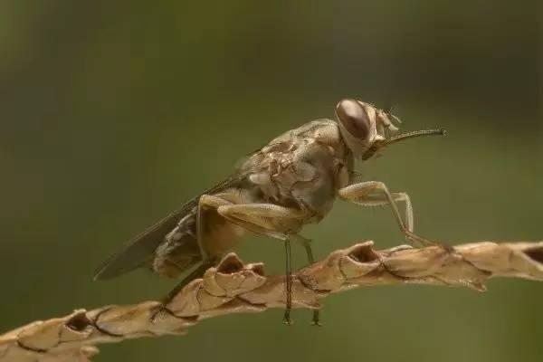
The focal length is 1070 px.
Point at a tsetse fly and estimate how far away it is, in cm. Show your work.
Pixel: (274, 197)
Edges: (95, 279), (440, 129)
Size in pixels = √((440 − 95)² + (279 − 129)²) = 376 px
Physical size ≈ 1.3 cm
Depth = focal length × physical size ÷ size in pixels = 1070 × 1.3 ÷ 376 = 3.7 cm
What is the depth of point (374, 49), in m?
0.049
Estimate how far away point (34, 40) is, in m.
0.050
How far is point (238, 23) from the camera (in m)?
0.051
